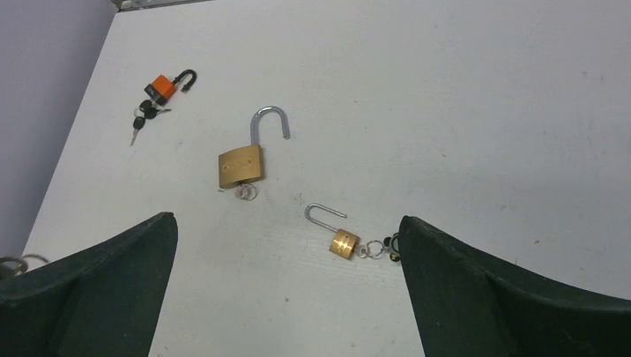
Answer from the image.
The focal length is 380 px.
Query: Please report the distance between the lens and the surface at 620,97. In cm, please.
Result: 41.5
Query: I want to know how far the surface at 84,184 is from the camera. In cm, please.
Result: 65.8
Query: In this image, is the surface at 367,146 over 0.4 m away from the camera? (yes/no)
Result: Yes.
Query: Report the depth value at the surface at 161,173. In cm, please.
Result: 60.3
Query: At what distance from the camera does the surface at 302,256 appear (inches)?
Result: 18.8
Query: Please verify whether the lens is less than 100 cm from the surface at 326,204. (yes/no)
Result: Yes.
